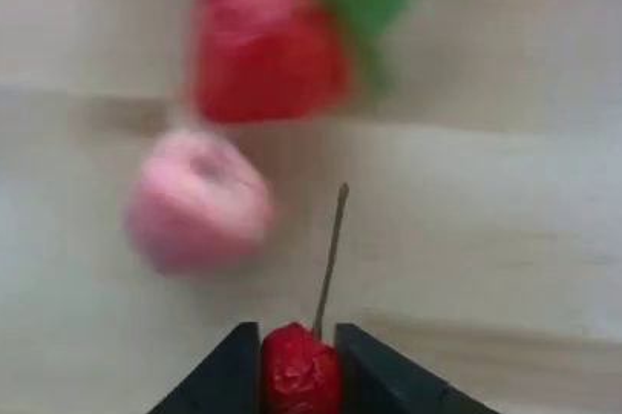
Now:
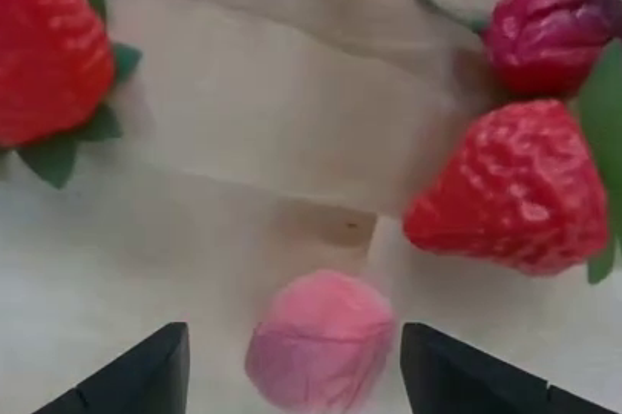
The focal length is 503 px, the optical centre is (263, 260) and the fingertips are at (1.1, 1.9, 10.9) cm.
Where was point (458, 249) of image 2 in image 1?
[241, 107]
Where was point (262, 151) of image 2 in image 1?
[57, 53]
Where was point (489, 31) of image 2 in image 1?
out of view
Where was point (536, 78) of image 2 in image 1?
out of view
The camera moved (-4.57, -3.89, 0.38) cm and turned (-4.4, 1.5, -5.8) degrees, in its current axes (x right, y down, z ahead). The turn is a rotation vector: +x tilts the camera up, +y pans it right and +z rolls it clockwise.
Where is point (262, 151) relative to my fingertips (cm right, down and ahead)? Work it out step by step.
Same point in image 1: (57, 53)
Lens distortion: small
Without the rotation = (57, 53) rotated by (4.4, -1.5, 5.8) degrees = (59, -18)
Parallax in x = 59 - 262 = -203 px
Pixels from centre = 59 - 263 = -204 px
Depth = (focal length * move right - pixels from centre * move ahead) / parallax = (503 * (-4.57) - (-204) * 0.38) / (-203) = (-2298.71 - (-77.52)) / (-203) = -2221.19 / (-203) = 10.9 cm
Right of the camera = (x - centre x) * depth / focal length = (262 - 263) * 10.9 / 503 = 0.0 cm
Down from the camera = (y - centre y) * depth / focal length = (151 - 260) * 10.9 / 503 = -2.4 cm
Offset = (right, down, depth) - fingertips = (0.0, -2.4, 10.9) - (1.1, 1.9, 10.9) = (-1.1, -4.3, 0.0) cm
Would the fingertips close on that exact spot? no
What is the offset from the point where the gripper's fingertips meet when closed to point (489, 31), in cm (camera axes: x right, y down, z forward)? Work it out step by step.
Same point in image 1: out of view, so can't triangulate
Estimated depth ~ 9.2 cm
Right of the camera = (x - centre x) * depth / focal length = (489 - 263) * 9.2 / 503 = 4.1 cm
Down from the camera = (y - centre y) * depth / focal length = (31 - 260) * 9.2 / 503 = -4.2 cm
Offset = (right, down, depth) - fingertips = (4.1, -4.2, 9.2) - (1.1, 1.9, 10.9) = (3.0, -6.1, -1.7) cm
Would the fingertips close on that exact spot? no
